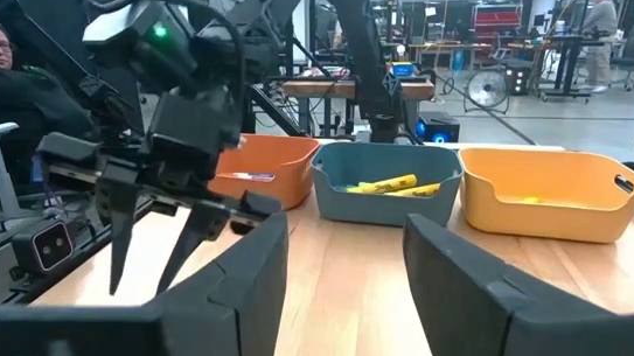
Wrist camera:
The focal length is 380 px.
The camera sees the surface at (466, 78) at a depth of 377 centimetres.
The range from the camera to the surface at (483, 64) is 385 centimetres.
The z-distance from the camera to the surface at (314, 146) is 66 centimetres.
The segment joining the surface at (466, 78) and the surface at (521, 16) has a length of 80 centimetres.
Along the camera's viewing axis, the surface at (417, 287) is 10 centimetres out.
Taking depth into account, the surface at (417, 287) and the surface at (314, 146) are 57 centimetres apart.
